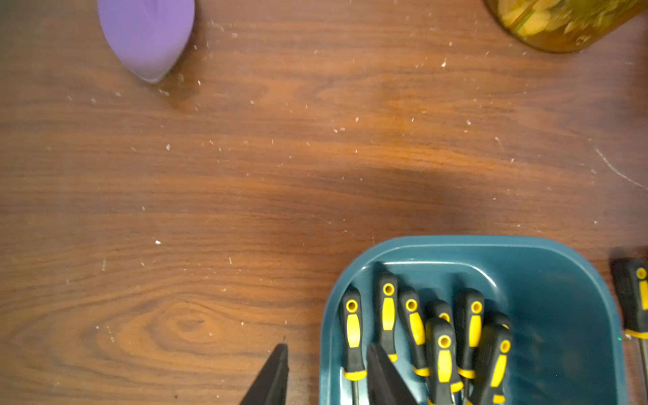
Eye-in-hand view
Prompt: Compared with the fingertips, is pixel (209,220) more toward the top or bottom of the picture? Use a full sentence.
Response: Pixel (209,220) is closer to the top edge than the fingertips.

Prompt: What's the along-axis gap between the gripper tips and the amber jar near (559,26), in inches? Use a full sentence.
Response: In the pointing direction, the distance still to close between the jaws and the amber jar near (559,26) is 6.8 inches.

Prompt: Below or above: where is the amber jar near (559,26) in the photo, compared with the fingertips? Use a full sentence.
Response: The amber jar near (559,26) appears above the fingertips in the photo.

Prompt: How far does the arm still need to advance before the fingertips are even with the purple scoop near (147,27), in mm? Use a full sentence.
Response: Measured along the approach axis, the fingertips are short of the purple scoop near (147,27) by 162 millimeters.

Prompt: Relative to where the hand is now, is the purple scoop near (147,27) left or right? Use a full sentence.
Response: To reach the purple scoop near (147,27), the hand has to go left.

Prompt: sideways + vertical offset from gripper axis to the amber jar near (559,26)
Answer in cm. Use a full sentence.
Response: The sideways and vertical offset from the gripper's axis to the amber jar near (559,26) is 19.3 centimeters to the right and 13.7 centimeters up.

